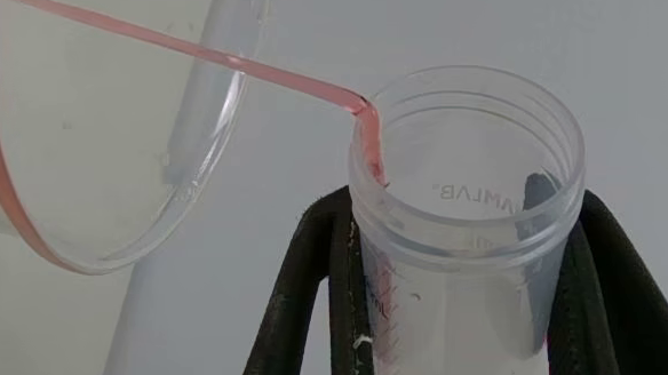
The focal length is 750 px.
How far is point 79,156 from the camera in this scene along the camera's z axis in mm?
292

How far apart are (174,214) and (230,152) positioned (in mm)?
262

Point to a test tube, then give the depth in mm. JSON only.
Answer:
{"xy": [460, 242], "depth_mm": 136}

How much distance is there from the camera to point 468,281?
13.9 centimetres

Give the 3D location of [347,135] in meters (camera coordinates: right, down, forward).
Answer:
(0.007, -0.025, 0.373)

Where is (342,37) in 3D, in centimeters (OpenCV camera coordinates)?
(0.5, -7.5, 38.1)

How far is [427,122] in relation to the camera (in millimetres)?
176

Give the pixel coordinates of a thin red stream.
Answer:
(159, 41)

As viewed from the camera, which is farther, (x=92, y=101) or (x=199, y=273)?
(x=199, y=273)

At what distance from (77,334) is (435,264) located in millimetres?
235

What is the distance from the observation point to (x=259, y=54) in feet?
1.27

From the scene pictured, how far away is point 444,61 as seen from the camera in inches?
14.56

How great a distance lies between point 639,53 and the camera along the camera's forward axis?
13.92 inches

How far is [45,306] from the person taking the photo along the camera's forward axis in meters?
0.30

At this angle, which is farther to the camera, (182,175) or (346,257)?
(346,257)

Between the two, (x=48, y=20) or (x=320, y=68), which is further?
(x=320, y=68)

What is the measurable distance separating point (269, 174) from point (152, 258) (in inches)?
2.85

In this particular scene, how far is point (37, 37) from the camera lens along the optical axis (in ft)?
0.83

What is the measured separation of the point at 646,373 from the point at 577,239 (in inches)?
1.30
